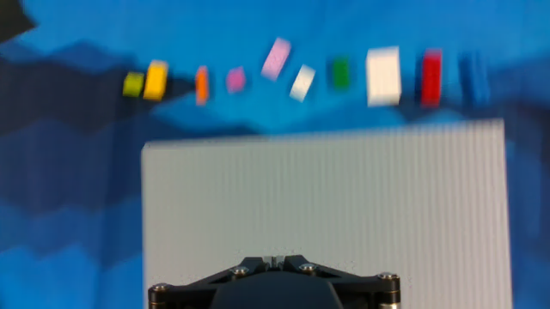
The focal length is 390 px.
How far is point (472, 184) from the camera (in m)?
0.408
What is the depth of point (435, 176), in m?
0.410
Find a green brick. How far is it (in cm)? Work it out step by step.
Pixel: (134, 80)
Opposite edges: (132, 96), (134, 73)
Apparent size = √((134 − 132)² + (96 − 73)²) = 23 px
True size ≈ 2.6 cm
Depth = focal length × true size ÷ apparent size = 390 × 2.6 ÷ 23 = 44.1 cm
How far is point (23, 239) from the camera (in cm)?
43.7
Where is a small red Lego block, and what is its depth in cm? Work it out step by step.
Pixel: (432, 56)
Opposite edges: (430, 107), (432, 50)
Apparent size = √((432 − 430)² + (107 − 50)²) = 57 px
True size ≈ 6.0 cm
Depth = focal length × true size ÷ apparent size = 390 × 6.0 ÷ 57 = 41.1 cm
